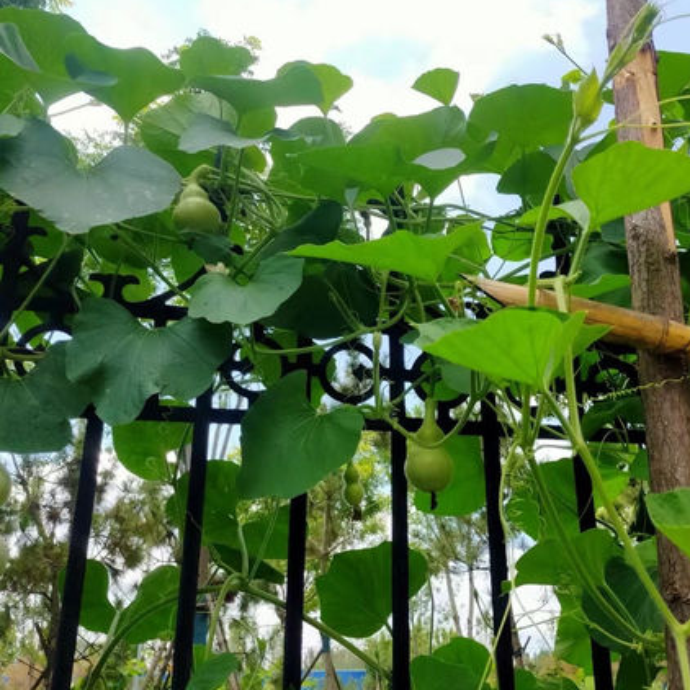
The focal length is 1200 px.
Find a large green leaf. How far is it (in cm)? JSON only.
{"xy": [411, 252], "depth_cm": 108.5}
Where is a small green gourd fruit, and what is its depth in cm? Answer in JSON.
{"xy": [429, 457], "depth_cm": 119.1}
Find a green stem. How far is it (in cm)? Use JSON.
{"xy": [548, 210], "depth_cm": 99.7}
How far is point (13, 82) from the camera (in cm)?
122.5
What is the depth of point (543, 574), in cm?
139.5
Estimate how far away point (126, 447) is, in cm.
149.3
